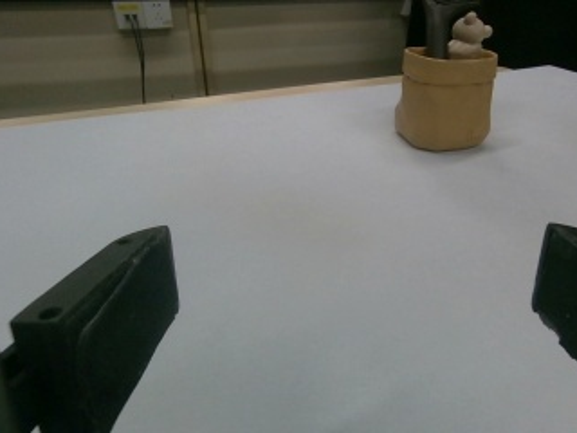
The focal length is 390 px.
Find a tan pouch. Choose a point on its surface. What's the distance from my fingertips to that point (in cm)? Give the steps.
Where the fingertips would meet: pixel (349, 242), depth ≈ 11.4 cm
Tan pouch: pixel (444, 105), depth ≈ 32.0 cm
Ahead = object depth − fingertip depth = 32.0 − 11.4 = 20.6 cm
Right of the fingertips ≈ 9.6 cm
Down from the fingertips ≈ -9.8 cm
Distance = √(ahead² + right² + down²) = √(20.6² + 9.6² + (-9.8)²) = 24.7 cm
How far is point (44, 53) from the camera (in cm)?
118.4
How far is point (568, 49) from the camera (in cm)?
97.5
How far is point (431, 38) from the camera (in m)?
0.34
